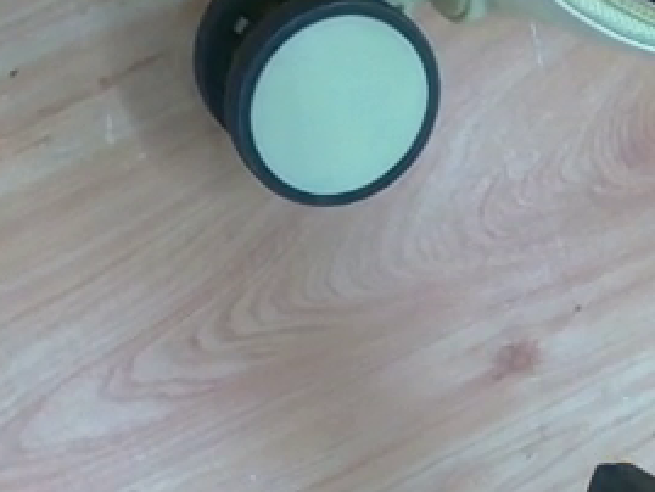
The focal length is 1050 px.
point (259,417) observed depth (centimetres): 33.0
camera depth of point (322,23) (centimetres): 25.4
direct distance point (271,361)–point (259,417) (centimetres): 1.9
